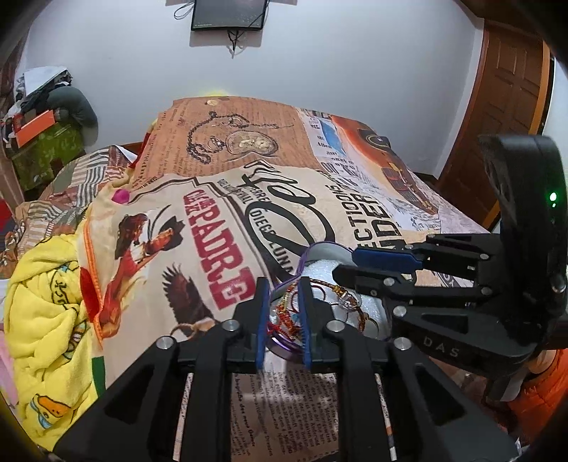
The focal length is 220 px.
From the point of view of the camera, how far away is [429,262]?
13.6 cm

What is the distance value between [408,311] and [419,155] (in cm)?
214.5

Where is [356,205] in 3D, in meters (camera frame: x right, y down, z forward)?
(0.092, -0.031, 0.271)

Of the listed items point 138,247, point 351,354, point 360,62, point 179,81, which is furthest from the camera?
point 360,62

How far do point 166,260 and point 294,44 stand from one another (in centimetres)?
136.2

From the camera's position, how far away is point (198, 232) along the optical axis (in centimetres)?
21.5

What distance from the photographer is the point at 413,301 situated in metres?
0.099

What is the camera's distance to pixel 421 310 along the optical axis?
0.088m

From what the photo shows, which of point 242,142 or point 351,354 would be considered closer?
point 351,354

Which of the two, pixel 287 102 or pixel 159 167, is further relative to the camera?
pixel 287 102

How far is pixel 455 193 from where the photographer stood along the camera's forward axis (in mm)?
1593

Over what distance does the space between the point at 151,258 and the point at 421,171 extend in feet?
7.576

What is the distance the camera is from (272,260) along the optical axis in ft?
0.639

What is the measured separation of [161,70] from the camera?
871 mm

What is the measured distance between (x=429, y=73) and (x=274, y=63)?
1248 mm

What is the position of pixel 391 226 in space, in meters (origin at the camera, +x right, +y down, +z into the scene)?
(0.136, -0.003, 0.257)

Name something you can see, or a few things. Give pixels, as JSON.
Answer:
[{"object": "red-and-gold bracelet", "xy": [288, 320]}]

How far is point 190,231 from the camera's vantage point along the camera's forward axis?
0.218 meters
